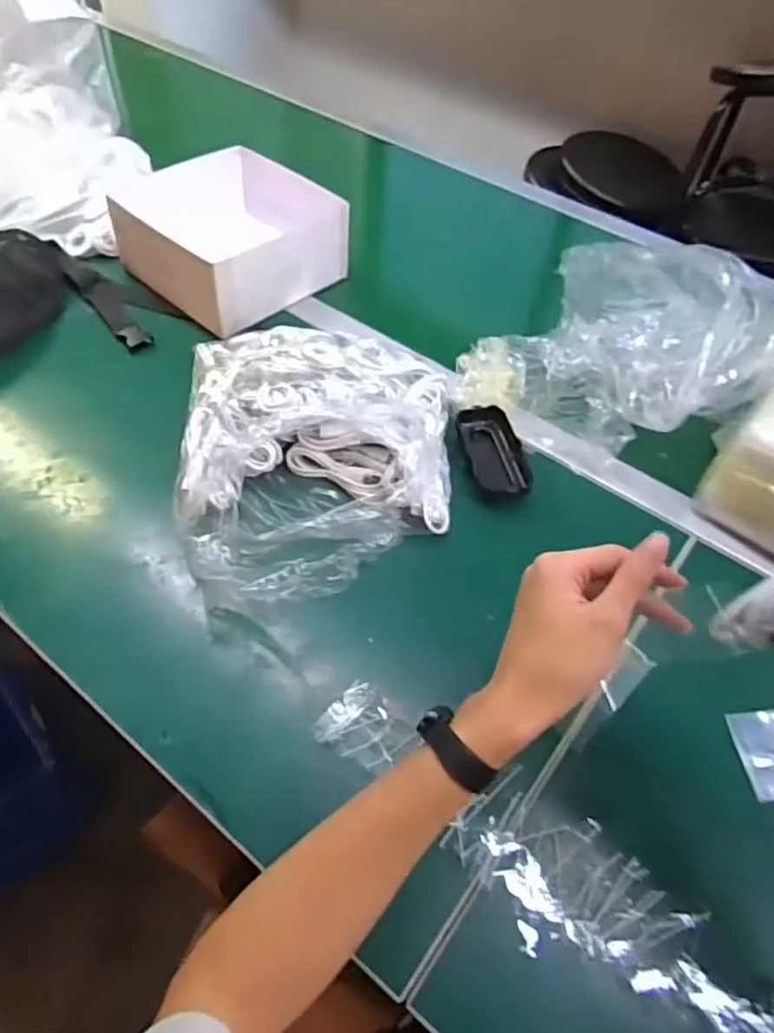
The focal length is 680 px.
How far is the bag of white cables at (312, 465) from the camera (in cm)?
61.1
